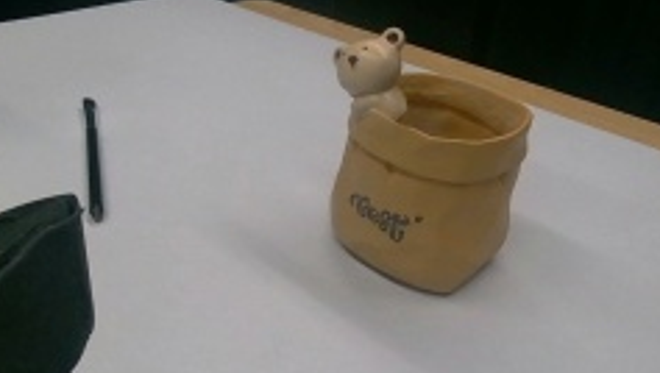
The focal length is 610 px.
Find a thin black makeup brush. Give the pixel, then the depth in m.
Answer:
(90, 160), 0.352 m

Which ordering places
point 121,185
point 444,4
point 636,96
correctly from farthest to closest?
1. point 636,96
2. point 444,4
3. point 121,185

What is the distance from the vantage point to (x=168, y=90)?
462 millimetres

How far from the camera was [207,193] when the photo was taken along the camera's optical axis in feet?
1.11

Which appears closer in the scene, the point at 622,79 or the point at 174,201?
the point at 174,201

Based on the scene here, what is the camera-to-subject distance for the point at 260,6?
74.3 cm

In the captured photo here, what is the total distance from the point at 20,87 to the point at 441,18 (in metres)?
1.36

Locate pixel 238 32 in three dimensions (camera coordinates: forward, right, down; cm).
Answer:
(60.2, -9.2, -15.5)

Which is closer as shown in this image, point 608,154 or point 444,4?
point 608,154

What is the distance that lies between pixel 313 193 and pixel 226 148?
0.246 ft

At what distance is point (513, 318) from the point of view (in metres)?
0.26

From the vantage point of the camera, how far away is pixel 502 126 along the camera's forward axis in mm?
278

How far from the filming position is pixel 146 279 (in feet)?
0.90

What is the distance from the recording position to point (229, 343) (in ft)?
0.79

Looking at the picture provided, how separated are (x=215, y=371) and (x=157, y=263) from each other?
75 mm

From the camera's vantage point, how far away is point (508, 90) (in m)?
0.55

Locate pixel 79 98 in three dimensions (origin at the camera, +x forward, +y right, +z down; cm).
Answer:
(44.0, -18.3, -6.4)

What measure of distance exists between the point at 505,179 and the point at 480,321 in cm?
6.2
